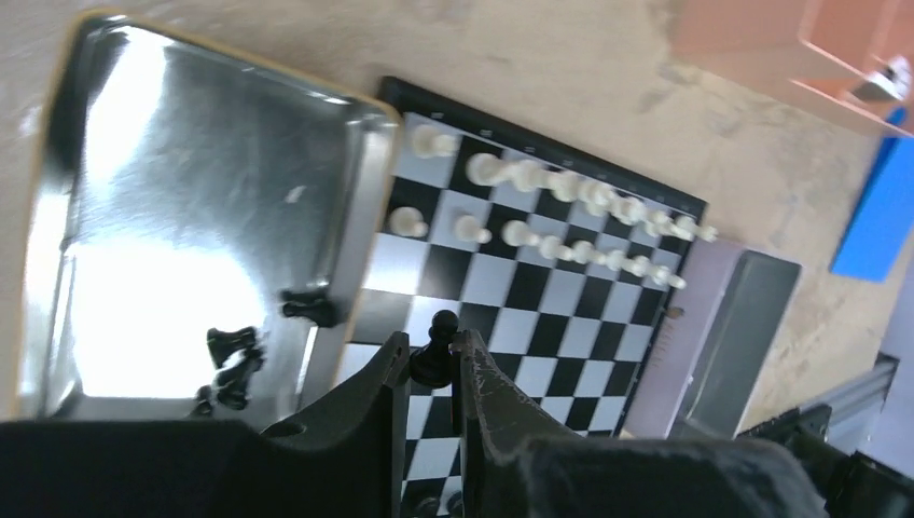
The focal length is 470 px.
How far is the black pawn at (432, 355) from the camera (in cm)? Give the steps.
Actual size ≈ 2.3 cm
Edge pixels: (428, 386), (438, 312)
Size in pixels = sqrt((438 - 428)^2 + (386 - 312)^2) = 75 px
Distance = focal length * actual size / size in pixels = 470 * 2.3 / 75 = 14.4 cm
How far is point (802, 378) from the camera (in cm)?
59.5
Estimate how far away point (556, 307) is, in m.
0.324
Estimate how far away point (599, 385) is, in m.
0.373
